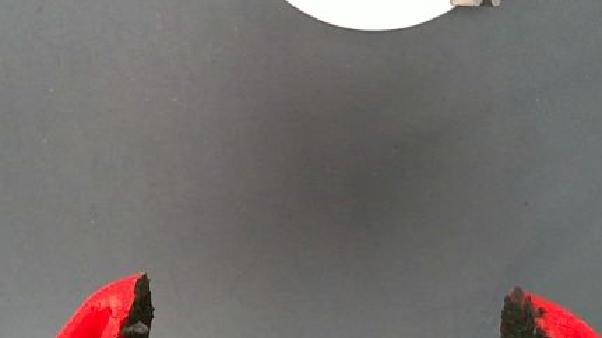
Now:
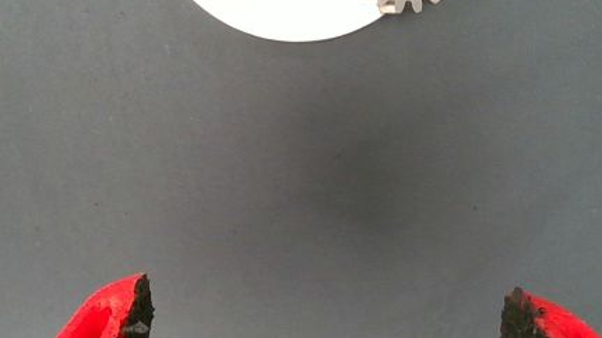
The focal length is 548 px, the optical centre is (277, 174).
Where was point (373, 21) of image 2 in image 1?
[443, 13]
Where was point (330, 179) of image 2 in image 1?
[387, 169]
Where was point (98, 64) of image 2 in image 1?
[166, 44]
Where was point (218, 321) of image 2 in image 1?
[265, 307]
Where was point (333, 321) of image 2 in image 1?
[378, 311]
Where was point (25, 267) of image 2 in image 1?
[78, 245]
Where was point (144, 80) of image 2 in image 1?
[211, 62]
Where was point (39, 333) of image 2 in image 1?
hidden
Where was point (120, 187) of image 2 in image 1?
[179, 169]
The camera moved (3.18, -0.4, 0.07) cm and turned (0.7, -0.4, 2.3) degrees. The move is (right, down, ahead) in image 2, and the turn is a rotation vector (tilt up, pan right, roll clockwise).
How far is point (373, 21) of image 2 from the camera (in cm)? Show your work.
Match in image 1: (443, 13)
Lens distortion: small
With the camera's turn undone = (443, 13) rotated by (-0.7, 0.4, -2.3) degrees = (440, 13)
Parallax in x = 440 - 373 = 67 px
Pixels from centre = 440 - 277 = 163 px
Depth = (focal length × move right - pixels from centre × move ahead) / parallax = (548 × 3.18 - 163 × 0.07) / 67 = (1742.64 - 11.41) / 67 = 1731.23 / 67 = 25.8 cm
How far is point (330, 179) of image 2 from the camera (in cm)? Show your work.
Match in image 1: (387, 169)
Lens distortion: small
With the camera's turn undone = (387, 169) rotated by (-0.7, 0.4, -2.3) degrees = (391, 171)
Parallax in x = 391 - 330 = 61 px
Pixels from centre = 391 - 277 = 114 px
Depth = (focal length × move right - pixels from centre × move ahead) / parallax = (548 × 3.18 - 114 × 0.07) / 61 = (1742.64 - 7.98) / 61 = 1734.66 / 61 = 28.4 cm
